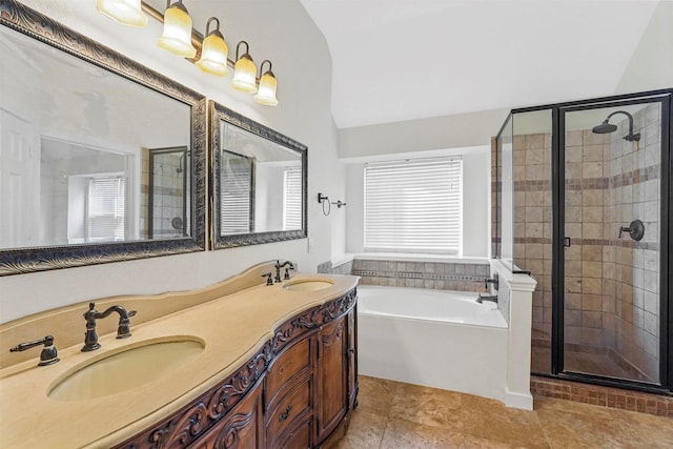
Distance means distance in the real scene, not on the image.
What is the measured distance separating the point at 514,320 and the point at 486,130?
1980 mm

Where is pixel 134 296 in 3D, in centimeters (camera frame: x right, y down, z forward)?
(-76, 27, 109)

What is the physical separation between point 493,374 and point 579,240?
1.60 metres

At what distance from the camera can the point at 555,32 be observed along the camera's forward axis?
237 centimetres

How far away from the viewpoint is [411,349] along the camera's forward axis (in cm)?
236

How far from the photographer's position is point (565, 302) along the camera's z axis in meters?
2.54

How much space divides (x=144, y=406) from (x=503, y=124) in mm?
3429

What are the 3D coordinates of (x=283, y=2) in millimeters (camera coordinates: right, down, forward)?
(-379, -1585, 2084)

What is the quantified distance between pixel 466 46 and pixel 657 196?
1885 millimetres

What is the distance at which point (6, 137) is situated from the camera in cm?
78

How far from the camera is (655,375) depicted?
212 cm

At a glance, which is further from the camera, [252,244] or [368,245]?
[368,245]

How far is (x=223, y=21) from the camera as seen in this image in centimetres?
153

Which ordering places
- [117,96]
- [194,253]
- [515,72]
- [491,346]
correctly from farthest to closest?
1. [515,72]
2. [491,346]
3. [194,253]
4. [117,96]

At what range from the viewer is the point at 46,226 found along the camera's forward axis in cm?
86

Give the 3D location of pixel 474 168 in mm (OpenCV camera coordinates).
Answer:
(1615, -651, 3408)

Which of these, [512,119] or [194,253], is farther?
[512,119]

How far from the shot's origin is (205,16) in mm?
1416

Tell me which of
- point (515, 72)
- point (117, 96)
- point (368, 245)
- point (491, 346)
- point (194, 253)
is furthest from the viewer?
point (368, 245)

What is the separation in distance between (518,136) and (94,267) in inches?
132

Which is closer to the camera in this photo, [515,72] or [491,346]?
[491,346]

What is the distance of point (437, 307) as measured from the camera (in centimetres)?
305

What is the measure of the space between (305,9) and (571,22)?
2116mm
